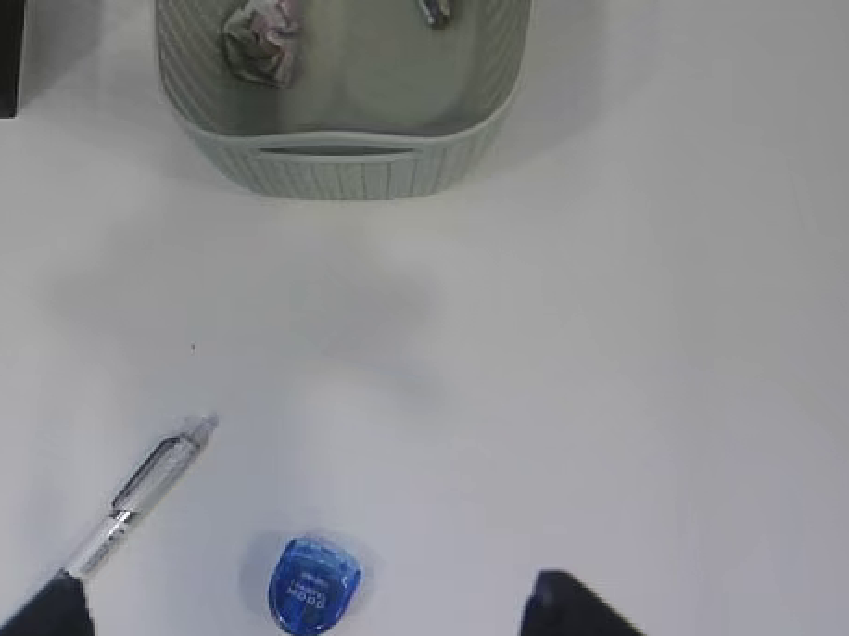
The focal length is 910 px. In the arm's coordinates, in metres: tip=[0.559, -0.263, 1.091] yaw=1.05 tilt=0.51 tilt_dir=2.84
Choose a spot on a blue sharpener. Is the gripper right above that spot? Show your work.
Blue sharpener: pixel (314, 586)
Going straight down, the gripper lands at: (367, 511)
Offset right in the image ≈ -0.023 m
Offset up in the image ≈ -0.033 m
Image right, in the arm's axes = (cos(yaw), sin(yaw)) = (cos(1.05), sin(1.05)) = (0.498, 0.867)
Image up, in the arm's axes = (-sin(yaw), cos(yaw)) = (-0.867, 0.498)
Move = offset right × image right + offset up × image up = -0.023 × (0.498, 0.867) + (-0.033) × (-0.867, 0.498) = (0.017, -0.036) m
Target = tip + move = (0.559, -0.263) + (0.017, -0.036) = (0.576, -0.299) m
Distance to move = √(0.017² + (-0.036)²) = 0.040 m
Lined up (within 0.02 m)? 0.040 ≥ 0.02, so no
